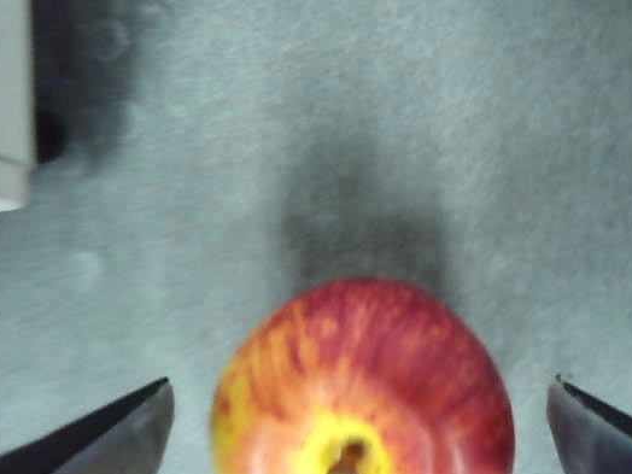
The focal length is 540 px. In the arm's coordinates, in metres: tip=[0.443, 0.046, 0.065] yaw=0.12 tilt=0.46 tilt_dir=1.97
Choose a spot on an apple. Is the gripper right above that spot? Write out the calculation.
Apple: at (364, 422)
Spot straight below the gripper: (367, 392)
Offset right in the picture ≈ 0.002 m
Offset up in the picture ≈ -0.004 m
Picture right, in the arm's axes = (cos(yaw), sin(yaw)) = (cos(0.12), sin(0.12)) = (0.993, 0.120)
Picture up, in the arm's axes = (-sin(yaw), cos(yaw)) = (-0.120, 0.993)
Move = offset right × picture right + offset up × picture up = 0.002 × (0.993, 0.120) + (-0.004) × (-0.120, 0.993) = (0.002, -0.004) m
Target = tip + move = (0.443, 0.046) + (0.002, -0.004) = (0.445, 0.042) m
Length of the move = √(0.002² + (-0.004)²) = 0.004 m
Lined up (within 0.02 m)? 0.004 < 0.02, so yes
